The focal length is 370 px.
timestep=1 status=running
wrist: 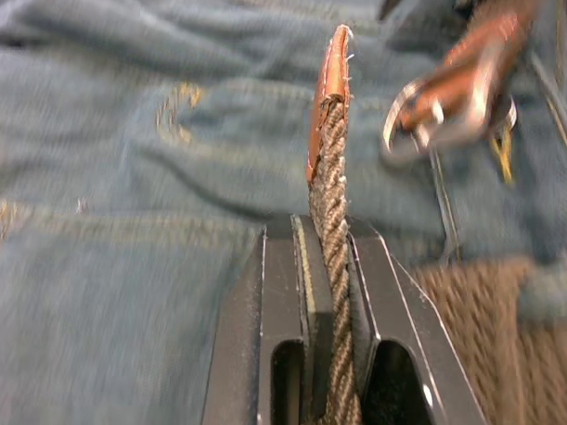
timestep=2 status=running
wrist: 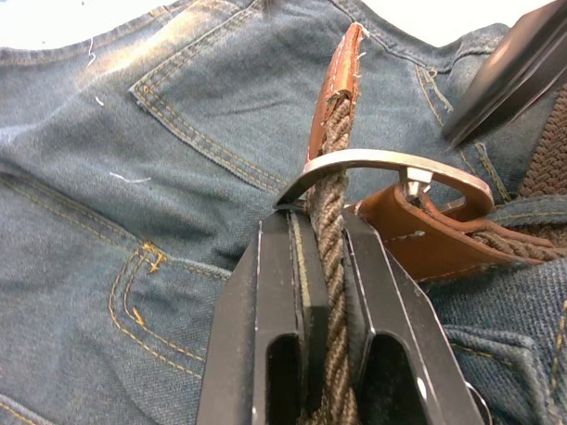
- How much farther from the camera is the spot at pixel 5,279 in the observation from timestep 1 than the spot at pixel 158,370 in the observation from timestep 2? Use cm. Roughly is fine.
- 3 centimetres
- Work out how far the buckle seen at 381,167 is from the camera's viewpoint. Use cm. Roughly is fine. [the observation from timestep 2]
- 7 centimetres
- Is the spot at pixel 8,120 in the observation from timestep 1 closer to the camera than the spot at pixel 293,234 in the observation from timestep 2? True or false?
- false
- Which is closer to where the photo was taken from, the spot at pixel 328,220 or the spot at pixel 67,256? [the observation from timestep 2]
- the spot at pixel 328,220
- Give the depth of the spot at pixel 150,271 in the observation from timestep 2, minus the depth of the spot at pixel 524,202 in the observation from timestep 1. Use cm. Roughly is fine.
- 4 centimetres
